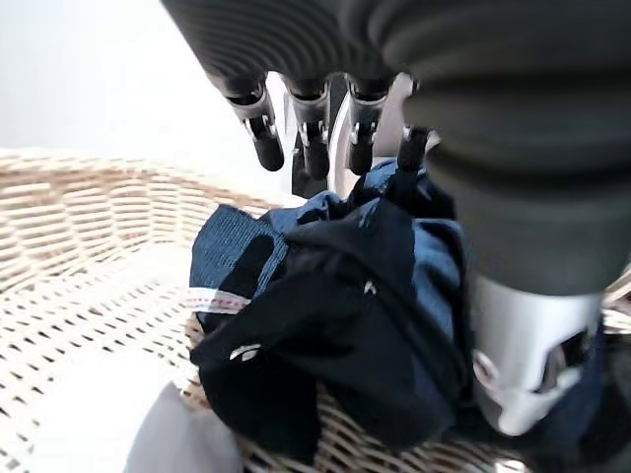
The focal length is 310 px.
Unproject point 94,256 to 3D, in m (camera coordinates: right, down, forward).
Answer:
(-0.157, 0.002, 0.214)

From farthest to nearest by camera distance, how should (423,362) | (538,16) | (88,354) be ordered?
(88,354) → (423,362) → (538,16)

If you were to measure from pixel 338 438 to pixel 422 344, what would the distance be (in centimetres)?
6.9

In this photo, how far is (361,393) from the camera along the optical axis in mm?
118

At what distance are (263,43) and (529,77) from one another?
0.06 metres

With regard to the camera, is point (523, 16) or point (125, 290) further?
point (125, 290)

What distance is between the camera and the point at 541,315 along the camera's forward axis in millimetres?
65

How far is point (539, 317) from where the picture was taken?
6.5 centimetres

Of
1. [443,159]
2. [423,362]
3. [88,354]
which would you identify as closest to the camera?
[443,159]

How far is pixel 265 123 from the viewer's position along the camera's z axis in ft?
0.45

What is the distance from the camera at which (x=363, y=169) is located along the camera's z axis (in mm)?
173

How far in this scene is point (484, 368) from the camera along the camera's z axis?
81 millimetres

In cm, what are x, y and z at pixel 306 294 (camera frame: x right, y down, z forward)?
(-0.6, 1.4, 10.9)

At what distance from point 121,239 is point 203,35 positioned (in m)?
0.20

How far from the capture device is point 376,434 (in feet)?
0.41

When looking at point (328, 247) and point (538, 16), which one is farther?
point (328, 247)

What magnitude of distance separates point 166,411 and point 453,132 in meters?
0.12

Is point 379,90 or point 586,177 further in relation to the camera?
point 379,90

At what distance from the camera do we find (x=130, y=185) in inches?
9.21

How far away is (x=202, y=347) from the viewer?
0.400 ft

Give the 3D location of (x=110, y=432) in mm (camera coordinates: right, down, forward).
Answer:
(-70, 59, 102)

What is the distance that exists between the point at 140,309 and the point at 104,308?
19 millimetres

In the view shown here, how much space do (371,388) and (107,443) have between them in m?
0.09
